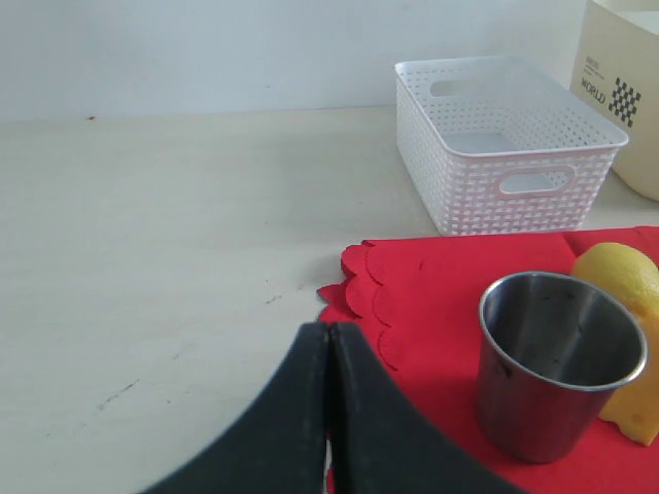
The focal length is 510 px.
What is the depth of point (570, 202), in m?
0.425
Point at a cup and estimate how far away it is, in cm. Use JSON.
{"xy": [556, 360], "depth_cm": 29.7}
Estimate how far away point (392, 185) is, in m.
0.512
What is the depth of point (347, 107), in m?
0.672
